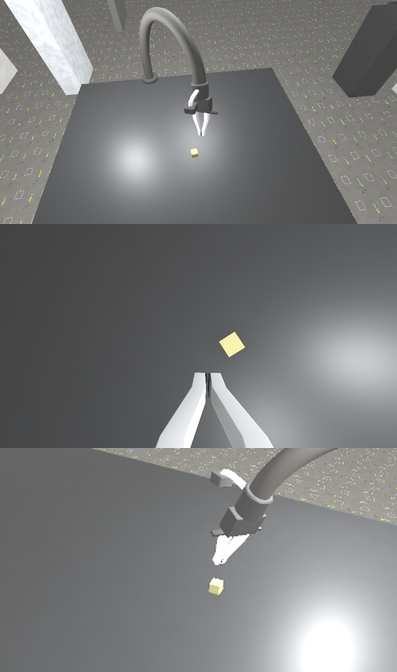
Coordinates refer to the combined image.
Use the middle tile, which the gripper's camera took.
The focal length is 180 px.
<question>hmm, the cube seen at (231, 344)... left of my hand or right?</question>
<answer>right</answer>
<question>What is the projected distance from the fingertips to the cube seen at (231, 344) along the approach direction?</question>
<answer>approximately 9.1 centimetres</answer>
